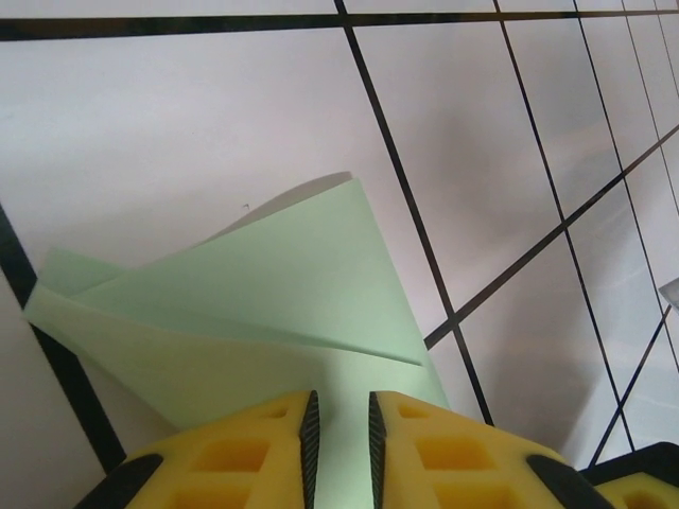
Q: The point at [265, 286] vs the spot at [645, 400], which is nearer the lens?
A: point at [265, 286]
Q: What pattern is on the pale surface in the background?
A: Dark crossing lines
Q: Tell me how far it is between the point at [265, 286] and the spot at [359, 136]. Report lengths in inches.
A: 2.2
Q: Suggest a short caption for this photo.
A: Gripper over a folded green sheet
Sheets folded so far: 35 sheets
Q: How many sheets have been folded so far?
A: 35 sheets
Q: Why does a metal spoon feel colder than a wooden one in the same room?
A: Metal conducts heat away from your hand faster than wood does.
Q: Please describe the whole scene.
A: A thin, pale green folded sheet lies on a whitish surface crossed by dark lines. Two yellow gripper fingers with black tips reach in from the bottom of the view. A small part of a greyish object shows at the right edge.
